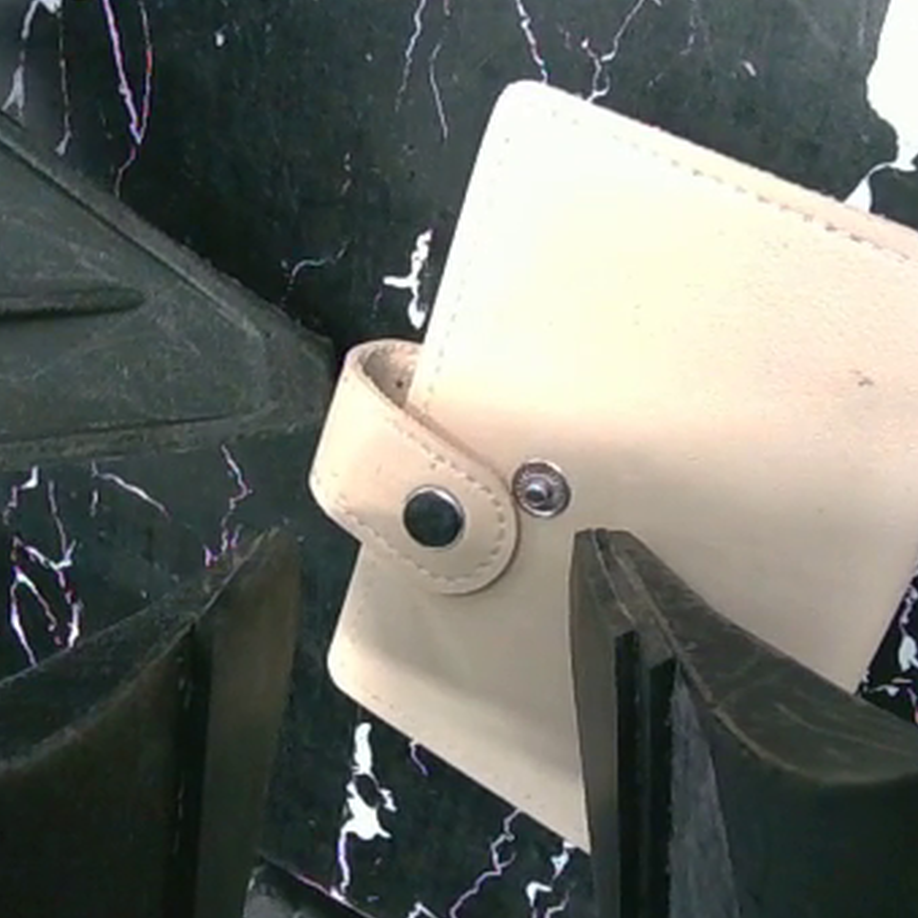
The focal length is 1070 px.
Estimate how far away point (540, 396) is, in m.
0.15
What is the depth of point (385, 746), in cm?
20.3
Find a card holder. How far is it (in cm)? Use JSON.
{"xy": [718, 364], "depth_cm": 13.5}
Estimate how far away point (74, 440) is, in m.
0.15
